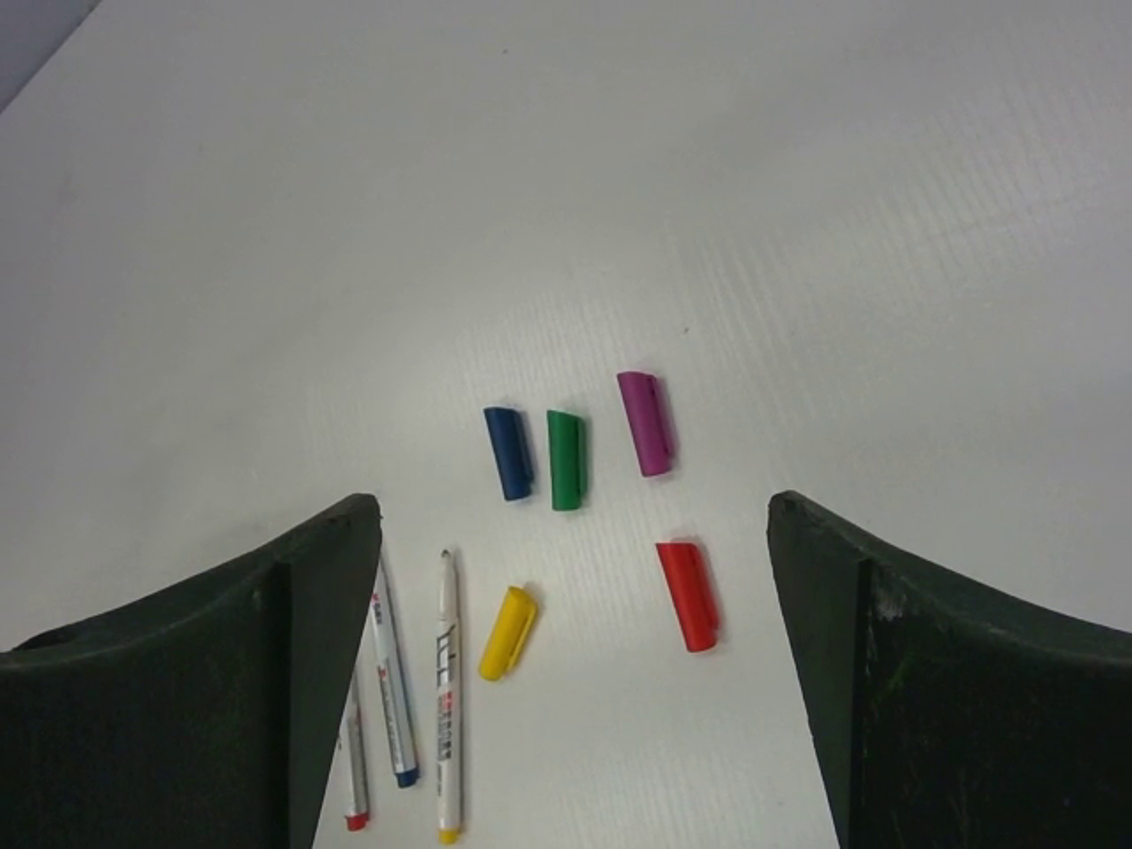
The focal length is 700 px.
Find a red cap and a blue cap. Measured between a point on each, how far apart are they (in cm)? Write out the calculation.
Red cap: at (688, 596), depth ~ 25.7 cm
Blue cap: at (510, 453), depth ~ 29.8 cm
Offset in the image plane ~ 8.7 cm
Depth offset = 29.8 - 25.7 = 4.1 cm
Total distance = sqrt(offset in the image plane**2 + depth offset**2) = sqrt(8.7**2 + 4.1**2) = 9.6 cm
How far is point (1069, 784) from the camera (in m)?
0.06
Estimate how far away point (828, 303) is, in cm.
24.3
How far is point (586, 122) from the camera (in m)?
0.29
